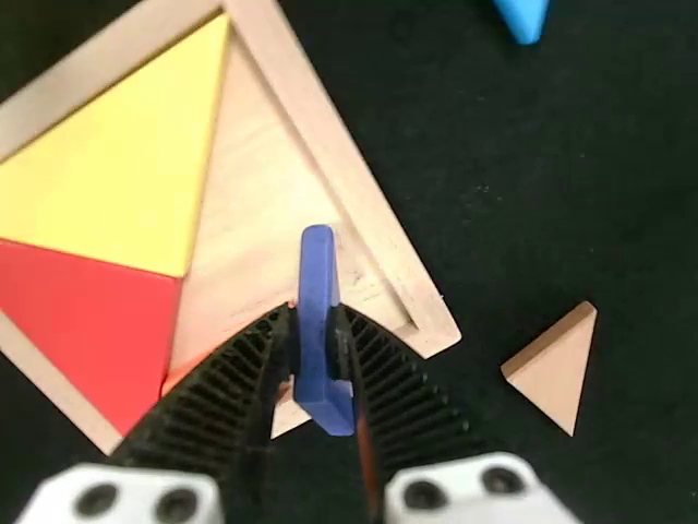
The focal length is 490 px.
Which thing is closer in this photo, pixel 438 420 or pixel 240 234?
pixel 438 420

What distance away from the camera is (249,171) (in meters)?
0.143

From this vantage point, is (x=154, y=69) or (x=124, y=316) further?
(x=124, y=316)

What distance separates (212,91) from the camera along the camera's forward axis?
0.132m

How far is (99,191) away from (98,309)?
37 mm

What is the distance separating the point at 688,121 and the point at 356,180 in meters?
0.100

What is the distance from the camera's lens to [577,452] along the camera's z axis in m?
0.190

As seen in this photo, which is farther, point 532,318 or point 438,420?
point 532,318

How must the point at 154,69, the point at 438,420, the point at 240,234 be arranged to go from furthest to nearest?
1. the point at 240,234
2. the point at 154,69
3. the point at 438,420

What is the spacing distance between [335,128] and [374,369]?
0.069 metres

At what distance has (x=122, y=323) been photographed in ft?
0.501

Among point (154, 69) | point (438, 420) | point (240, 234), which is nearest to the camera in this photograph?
point (438, 420)

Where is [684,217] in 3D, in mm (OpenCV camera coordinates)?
(109, -12, 158)

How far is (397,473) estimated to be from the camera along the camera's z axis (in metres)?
0.079

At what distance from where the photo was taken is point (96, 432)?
0.169 m

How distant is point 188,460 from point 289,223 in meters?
0.080

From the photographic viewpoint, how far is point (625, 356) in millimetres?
176

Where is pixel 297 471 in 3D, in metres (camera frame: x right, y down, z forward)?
(-0.017, 0.080, 0.184)

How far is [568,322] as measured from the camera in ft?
0.538

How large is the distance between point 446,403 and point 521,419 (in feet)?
0.342

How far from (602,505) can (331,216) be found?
0.167 meters

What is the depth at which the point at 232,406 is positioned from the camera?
94 millimetres

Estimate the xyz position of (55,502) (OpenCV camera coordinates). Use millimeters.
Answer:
(-41, 35, 71)
